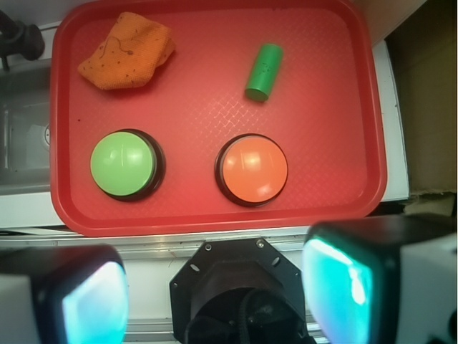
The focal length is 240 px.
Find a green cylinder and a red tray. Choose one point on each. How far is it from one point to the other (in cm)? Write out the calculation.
Green cylinder: pixel (264, 72), depth ≈ 27.6 cm
Red tray: pixel (358, 180), depth ≈ 29.4 cm
Gap across the image ≈ 17.8 cm
Depth gap = 29.4 - 27.6 = 1.8 cm
Total distance = √(gap across the image² + depth gap²) = √(17.8² + 1.8²) = 17.9 cm
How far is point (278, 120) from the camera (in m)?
0.296
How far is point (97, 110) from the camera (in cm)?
29.5
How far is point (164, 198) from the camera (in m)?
0.290
